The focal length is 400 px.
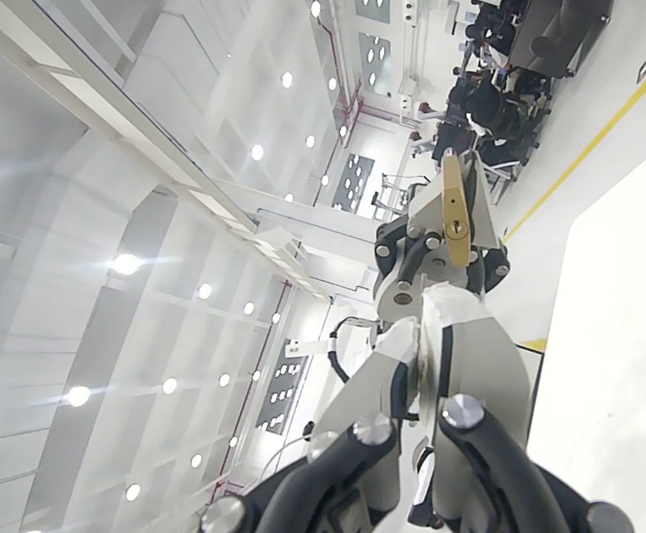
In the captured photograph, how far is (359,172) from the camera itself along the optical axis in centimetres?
777.8

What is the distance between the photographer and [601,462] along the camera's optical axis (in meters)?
0.36

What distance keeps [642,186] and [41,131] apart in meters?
5.00

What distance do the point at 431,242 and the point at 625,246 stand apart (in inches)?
13.63

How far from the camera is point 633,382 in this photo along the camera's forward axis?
1.152ft

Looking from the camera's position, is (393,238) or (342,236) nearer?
(393,238)

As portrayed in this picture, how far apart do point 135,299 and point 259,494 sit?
18.203 feet

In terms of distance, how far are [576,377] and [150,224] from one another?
5391 millimetres

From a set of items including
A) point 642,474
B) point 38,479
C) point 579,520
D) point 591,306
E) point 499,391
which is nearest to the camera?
point 579,520

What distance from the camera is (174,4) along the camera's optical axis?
4651 millimetres

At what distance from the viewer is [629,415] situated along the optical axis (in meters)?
0.34

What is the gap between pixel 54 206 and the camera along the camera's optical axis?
165.74 inches

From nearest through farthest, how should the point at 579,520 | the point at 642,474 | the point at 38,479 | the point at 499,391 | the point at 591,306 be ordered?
the point at 579,520 < the point at 499,391 < the point at 642,474 < the point at 591,306 < the point at 38,479

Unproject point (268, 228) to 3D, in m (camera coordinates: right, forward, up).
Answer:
(-0.712, 5.941, 0.558)

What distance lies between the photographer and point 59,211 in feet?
13.80

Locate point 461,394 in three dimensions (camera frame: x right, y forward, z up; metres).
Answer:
(0.039, 0.105, -0.035)

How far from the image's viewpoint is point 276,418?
24.951 ft

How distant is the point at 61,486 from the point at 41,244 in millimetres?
2853

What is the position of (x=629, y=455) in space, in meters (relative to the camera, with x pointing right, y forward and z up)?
(0.296, 0.319, -0.180)

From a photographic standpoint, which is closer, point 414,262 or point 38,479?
point 414,262

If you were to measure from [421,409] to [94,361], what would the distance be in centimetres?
557.0

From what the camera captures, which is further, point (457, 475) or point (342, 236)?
point (342, 236)

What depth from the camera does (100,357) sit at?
16.258ft
